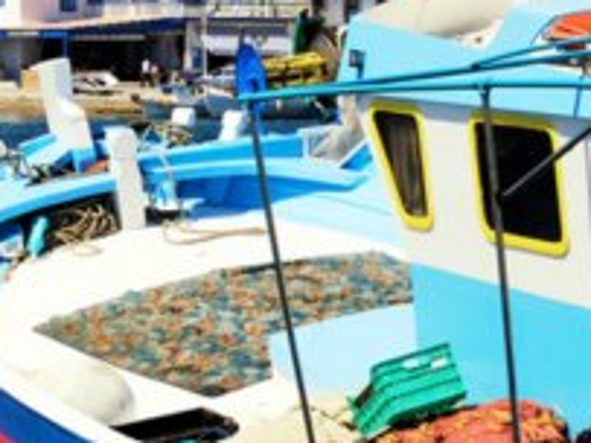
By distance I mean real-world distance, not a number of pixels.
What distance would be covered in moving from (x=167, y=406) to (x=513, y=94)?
4180mm

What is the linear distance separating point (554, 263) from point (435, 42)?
1.57 m

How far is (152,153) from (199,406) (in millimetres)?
7002

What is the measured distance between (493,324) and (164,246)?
709 centimetres

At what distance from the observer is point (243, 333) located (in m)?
15.8

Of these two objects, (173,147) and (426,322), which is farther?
(173,147)

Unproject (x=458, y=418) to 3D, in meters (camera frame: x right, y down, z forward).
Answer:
(0.89, 1.07, 11.78)

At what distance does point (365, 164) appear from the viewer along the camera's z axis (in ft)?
67.2

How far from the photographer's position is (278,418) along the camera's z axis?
13.3 meters

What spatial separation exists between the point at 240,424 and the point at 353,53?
8.34ft

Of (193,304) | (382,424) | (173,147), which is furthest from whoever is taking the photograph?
(173,147)

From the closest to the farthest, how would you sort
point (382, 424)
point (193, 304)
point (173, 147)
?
point (382, 424) → point (193, 304) → point (173, 147)

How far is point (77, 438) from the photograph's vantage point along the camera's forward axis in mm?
12801

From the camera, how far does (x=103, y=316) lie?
54.5 ft

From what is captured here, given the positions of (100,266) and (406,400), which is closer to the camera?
(406,400)

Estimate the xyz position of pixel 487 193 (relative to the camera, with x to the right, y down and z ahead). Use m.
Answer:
(1.03, -0.15, 11.58)

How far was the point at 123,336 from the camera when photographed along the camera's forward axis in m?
16.1

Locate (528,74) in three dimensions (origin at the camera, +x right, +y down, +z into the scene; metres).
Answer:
(1.20, -0.76, 11.09)

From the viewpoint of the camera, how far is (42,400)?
13.3 m

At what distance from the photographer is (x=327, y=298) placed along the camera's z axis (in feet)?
53.0

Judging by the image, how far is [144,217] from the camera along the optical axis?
1966 cm

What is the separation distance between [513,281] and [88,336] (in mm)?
5389
